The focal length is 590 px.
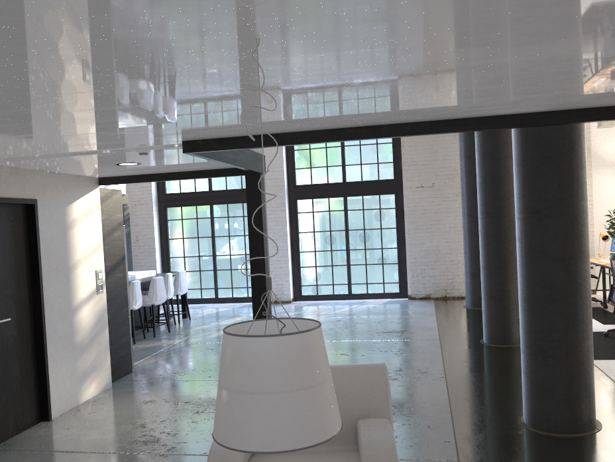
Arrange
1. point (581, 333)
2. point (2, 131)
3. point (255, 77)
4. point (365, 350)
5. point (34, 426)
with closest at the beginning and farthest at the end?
point (255, 77), point (2, 131), point (581, 333), point (34, 426), point (365, 350)

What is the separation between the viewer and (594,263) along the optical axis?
32.7 ft

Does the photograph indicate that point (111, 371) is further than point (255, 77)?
Yes

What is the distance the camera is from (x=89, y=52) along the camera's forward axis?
2.00 meters

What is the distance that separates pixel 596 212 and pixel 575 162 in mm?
7898

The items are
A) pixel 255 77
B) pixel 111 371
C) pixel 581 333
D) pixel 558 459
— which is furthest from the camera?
pixel 111 371

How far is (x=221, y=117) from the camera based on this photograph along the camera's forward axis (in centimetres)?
328

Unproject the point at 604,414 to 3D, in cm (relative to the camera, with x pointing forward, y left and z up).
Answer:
(472, -241, -149)

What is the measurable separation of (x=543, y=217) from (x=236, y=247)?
9.34 meters

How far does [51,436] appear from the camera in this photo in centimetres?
492

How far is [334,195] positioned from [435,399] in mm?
7592

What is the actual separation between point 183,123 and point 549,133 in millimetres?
2662

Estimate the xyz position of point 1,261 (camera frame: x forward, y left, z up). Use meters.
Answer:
(4.95, 2.57, -0.26)

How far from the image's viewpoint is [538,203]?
438 cm

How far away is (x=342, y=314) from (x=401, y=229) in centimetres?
266

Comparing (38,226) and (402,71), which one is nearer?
(402,71)

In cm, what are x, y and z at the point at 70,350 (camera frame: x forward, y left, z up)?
(572, 231, -117)

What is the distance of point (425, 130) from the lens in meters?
3.77

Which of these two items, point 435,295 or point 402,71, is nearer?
point 402,71

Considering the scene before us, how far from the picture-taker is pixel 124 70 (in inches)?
88.4

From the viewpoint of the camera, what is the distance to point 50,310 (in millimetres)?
5448

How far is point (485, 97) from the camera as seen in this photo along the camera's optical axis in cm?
312

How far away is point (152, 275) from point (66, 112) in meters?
8.01
